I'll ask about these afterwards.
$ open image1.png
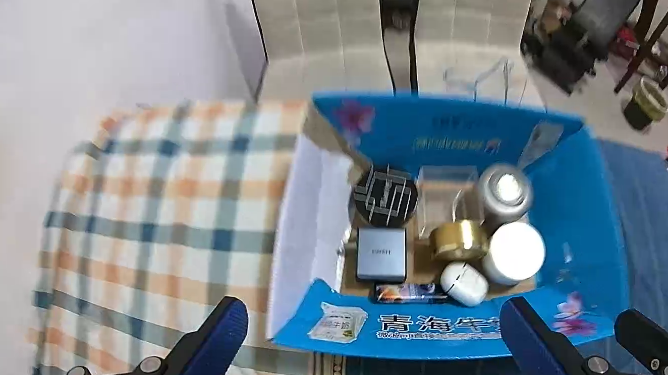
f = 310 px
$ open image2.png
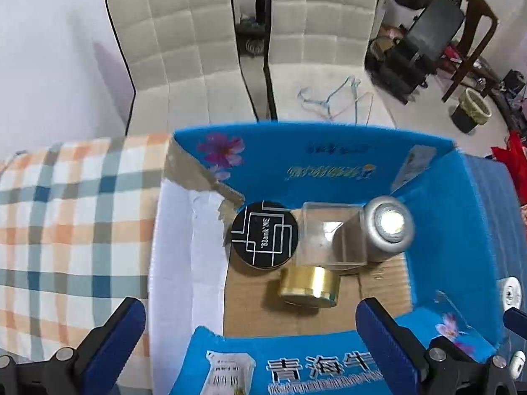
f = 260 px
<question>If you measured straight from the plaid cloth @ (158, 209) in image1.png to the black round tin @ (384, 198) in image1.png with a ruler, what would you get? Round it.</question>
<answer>Looks like 34 cm.</answer>
